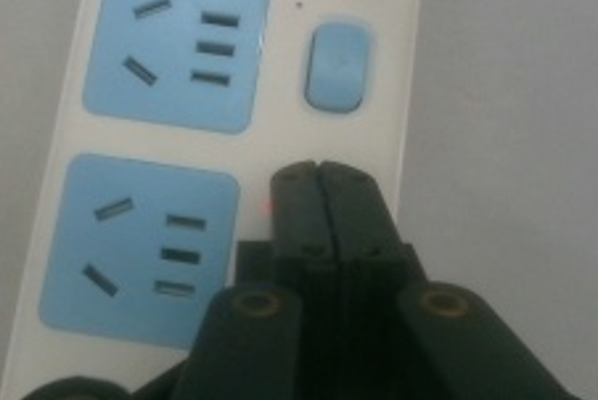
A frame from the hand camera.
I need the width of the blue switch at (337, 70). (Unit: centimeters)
1.2 centimeters
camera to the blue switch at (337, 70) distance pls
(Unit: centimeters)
11.6 centimeters
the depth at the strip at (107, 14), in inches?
4.7 inches
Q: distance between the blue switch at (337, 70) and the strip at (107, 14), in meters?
0.049 meters
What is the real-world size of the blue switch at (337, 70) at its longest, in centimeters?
1.9 centimeters
